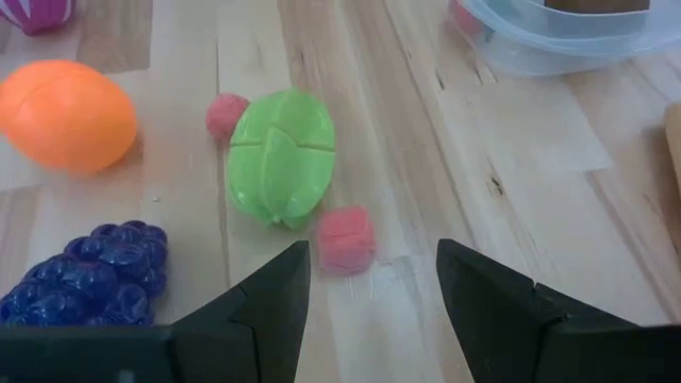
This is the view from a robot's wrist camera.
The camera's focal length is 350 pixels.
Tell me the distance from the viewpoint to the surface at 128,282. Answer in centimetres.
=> 12.8 centimetres
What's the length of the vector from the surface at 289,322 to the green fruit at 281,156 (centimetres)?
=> 7.9 centimetres
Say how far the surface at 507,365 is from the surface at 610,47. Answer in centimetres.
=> 18.9 centimetres
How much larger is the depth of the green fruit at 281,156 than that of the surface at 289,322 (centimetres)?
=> 6.4 centimetres
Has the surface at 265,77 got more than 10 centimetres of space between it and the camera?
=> yes
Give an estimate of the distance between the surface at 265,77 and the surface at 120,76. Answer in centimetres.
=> 9.0 centimetres
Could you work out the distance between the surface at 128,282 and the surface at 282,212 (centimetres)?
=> 6.3 centimetres
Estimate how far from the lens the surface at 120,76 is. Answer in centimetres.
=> 21.4 centimetres
